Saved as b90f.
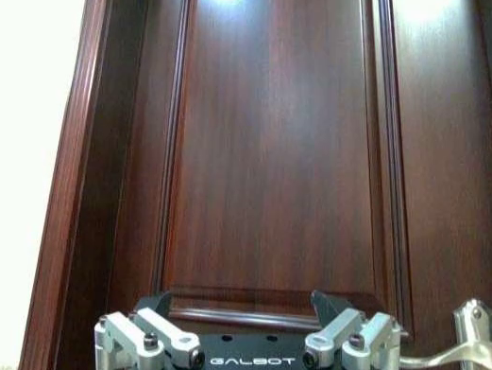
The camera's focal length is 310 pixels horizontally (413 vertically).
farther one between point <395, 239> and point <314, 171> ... Point <314, 171>.
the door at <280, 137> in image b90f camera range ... 559mm.
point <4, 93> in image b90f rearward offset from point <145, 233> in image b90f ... 208mm.
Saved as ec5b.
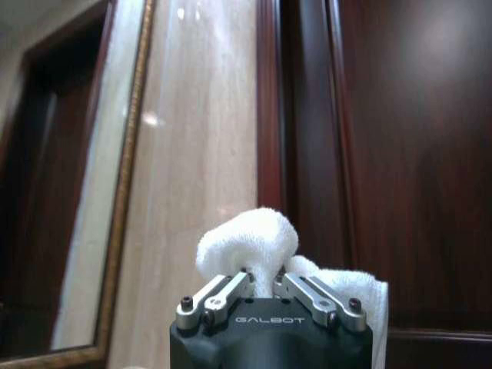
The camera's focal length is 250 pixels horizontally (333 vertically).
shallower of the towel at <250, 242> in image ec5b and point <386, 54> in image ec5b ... The towel at <250, 242> in image ec5b.
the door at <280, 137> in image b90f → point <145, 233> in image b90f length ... 309mm.
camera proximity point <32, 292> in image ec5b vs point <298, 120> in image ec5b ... Point <298, 120> in image ec5b.
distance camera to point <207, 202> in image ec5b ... 728mm.
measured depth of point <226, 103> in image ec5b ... 792mm.
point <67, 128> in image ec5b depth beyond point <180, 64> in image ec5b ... 423mm.
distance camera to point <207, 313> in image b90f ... 526mm.
